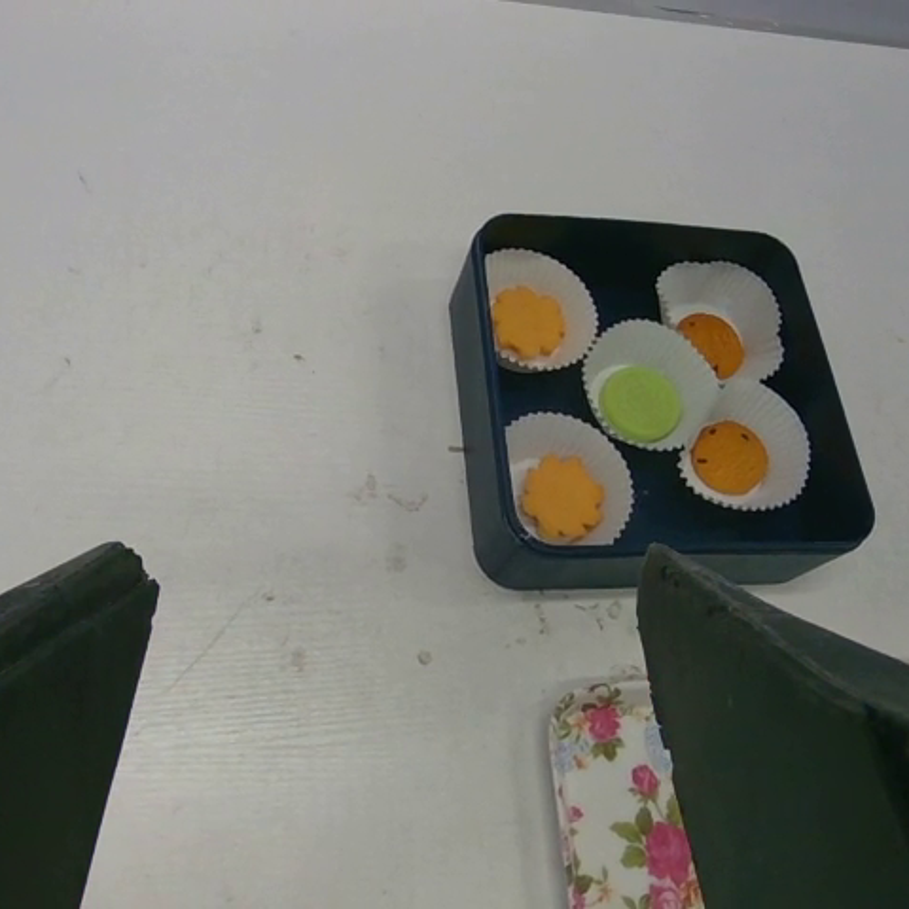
Q1. Would tapping the orange round at (x=705, y=330) from the left move it closer to the middle of the image? Format: JSON
A1. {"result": "no"}

Q2. If a marble started at the green round at (x=639, y=402) and rolled straight toward the right edge of the photo, would it cross the photo's centre line? Format: JSON
A2. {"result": "no"}

Q3. If I flick the dark box at (x=762, y=548) sideways toward whichever left-or-right border of the image is farthest, does it go left or right? Format: JSON
A3. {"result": "left"}

